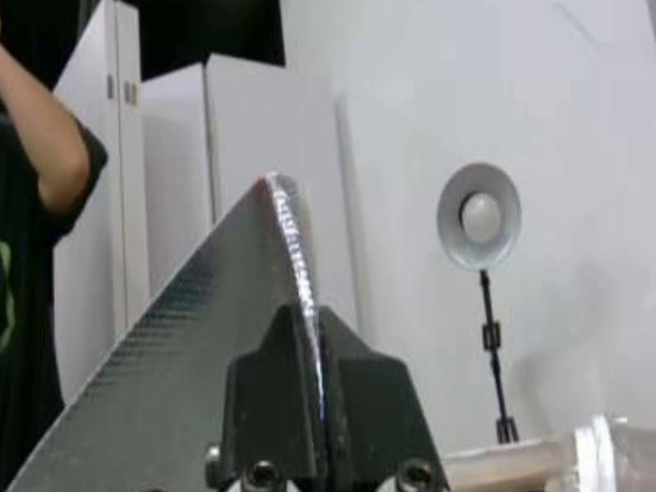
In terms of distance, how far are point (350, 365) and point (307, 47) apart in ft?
6.334

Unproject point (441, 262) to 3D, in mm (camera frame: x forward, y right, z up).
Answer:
(1408, 261, -33)

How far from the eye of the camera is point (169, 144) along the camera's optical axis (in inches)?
61.40

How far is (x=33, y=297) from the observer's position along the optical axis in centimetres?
95.0

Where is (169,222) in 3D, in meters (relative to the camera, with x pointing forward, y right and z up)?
(1.498, -0.418, 0.047)

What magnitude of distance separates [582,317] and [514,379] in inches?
6.97

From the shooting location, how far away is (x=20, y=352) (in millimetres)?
900

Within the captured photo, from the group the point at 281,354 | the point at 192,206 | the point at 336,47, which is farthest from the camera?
the point at 336,47

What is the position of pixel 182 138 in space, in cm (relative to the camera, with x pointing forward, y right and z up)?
(156.2, -39.6, 21.7)

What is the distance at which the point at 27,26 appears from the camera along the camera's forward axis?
13.092 ft

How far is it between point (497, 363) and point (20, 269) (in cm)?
86.9

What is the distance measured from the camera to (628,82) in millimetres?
1044

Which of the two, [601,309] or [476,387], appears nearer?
[601,309]

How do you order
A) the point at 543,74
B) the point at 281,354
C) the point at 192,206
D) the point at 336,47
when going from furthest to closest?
the point at 336,47 > the point at 192,206 > the point at 543,74 > the point at 281,354

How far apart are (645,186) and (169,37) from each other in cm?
385.9

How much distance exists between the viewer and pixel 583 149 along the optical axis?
1.103 m

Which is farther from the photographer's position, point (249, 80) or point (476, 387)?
point (249, 80)

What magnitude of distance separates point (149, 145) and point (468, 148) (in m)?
0.829

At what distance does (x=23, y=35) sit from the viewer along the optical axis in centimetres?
402.9

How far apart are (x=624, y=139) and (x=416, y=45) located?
597mm

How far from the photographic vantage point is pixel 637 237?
3.310ft

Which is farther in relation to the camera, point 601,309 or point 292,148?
point 292,148

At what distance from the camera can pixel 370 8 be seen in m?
1.686
